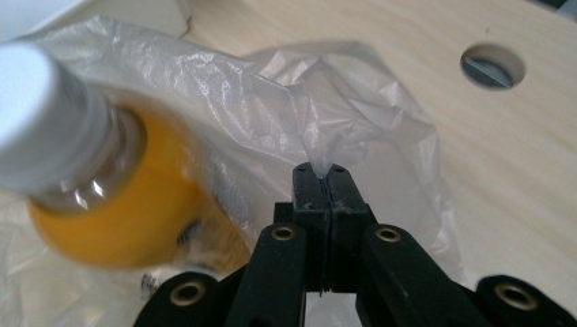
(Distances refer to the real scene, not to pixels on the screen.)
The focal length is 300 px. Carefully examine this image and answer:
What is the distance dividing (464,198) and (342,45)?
0.541 feet

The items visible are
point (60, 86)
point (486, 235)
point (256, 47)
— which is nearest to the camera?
point (60, 86)

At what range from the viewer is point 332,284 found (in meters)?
0.079

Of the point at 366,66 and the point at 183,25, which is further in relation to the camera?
the point at 183,25

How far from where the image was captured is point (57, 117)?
0.201 feet

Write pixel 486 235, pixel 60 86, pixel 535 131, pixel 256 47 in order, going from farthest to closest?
1. pixel 256 47
2. pixel 535 131
3. pixel 486 235
4. pixel 60 86

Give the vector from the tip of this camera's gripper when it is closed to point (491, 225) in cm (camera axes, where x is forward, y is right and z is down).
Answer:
(8.3, 12.7, 3.5)

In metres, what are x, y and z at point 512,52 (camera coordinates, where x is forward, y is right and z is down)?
(0.250, 0.191, -0.094)

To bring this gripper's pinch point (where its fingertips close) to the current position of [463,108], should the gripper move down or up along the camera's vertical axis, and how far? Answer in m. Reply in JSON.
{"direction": "up", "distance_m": 0.050}

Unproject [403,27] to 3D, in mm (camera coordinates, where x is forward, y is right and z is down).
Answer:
(272, 107, -125)

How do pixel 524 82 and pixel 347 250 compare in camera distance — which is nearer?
pixel 347 250

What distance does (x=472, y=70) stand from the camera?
0.252 metres

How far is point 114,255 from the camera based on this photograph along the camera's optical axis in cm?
8.6

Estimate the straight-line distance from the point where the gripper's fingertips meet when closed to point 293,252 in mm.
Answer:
51

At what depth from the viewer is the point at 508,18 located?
0.263 metres

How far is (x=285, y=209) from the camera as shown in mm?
91

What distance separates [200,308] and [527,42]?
323mm

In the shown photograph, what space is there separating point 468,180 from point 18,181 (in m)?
0.237

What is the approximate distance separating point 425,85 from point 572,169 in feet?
0.380

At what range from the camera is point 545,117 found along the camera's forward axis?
22.2cm

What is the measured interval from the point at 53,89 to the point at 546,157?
27.7 centimetres

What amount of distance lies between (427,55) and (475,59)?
4.4 centimetres

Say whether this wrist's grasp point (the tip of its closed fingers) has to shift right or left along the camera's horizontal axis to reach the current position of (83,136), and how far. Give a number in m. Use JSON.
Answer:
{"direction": "left", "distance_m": 0.056}

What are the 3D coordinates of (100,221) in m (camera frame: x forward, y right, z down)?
(0.082, -0.052, 0.016)

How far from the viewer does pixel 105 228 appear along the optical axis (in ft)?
0.272

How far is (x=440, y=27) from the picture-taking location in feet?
0.876

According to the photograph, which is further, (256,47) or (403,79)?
(256,47)
